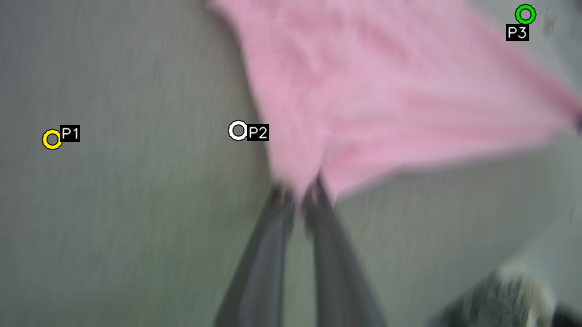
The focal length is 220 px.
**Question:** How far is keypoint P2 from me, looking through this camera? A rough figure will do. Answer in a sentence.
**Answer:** As far as I can tell, keypoint P2 is 127 mm from the camera.

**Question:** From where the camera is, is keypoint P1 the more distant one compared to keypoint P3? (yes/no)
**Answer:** No.

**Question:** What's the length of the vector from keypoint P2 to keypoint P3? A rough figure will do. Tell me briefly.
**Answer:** Straight-line distance, keypoint P2 to keypoint P3: 506 mm.

